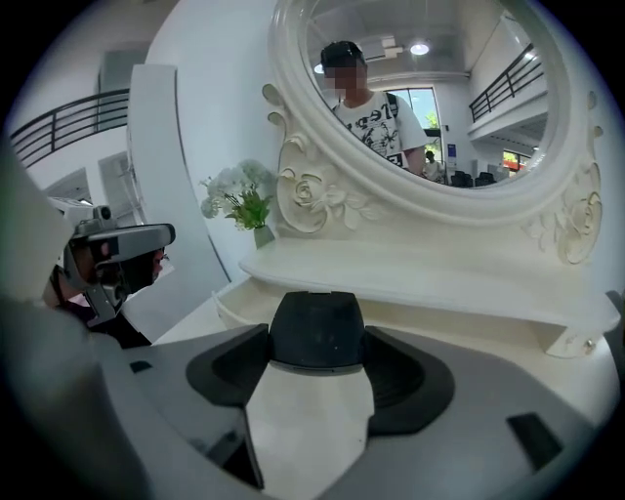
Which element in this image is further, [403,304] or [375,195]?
[375,195]

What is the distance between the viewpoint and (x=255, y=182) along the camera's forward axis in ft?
0.88

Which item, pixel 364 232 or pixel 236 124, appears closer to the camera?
pixel 364 232

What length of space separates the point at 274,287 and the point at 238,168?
23.8cm

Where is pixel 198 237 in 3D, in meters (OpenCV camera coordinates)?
(-0.627, -0.084, 0.683)

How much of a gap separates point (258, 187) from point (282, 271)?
255mm

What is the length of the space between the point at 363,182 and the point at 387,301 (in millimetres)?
166

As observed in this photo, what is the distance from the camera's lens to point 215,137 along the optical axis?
0.37 metres

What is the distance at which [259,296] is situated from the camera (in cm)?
28.5

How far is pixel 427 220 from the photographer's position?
0.18 m

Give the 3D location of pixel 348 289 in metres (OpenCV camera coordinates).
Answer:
(0.040, 0.043, 0.168)

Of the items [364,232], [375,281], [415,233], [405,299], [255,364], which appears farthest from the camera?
[364,232]

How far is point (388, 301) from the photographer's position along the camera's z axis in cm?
14.6

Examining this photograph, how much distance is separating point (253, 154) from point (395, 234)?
38.6cm

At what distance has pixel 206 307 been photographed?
30.4 cm

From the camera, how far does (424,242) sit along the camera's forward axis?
203mm

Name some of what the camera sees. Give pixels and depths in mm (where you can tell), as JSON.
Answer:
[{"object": "oval mirror", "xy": [430, 89]}, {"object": "vase", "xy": [261, 235], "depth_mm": 353}, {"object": "person", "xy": [371, 117]}, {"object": "dark case", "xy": [316, 329]}]

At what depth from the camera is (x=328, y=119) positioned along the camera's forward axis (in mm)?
174
